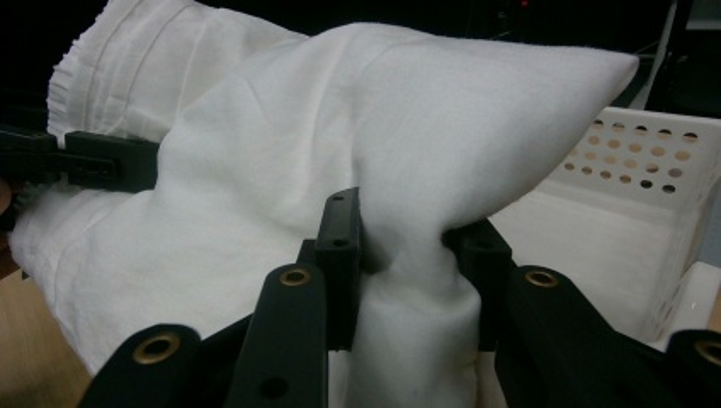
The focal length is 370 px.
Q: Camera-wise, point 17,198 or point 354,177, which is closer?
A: point 354,177
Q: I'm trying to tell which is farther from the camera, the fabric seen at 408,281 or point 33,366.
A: point 33,366
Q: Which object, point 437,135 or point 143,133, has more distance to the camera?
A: point 143,133
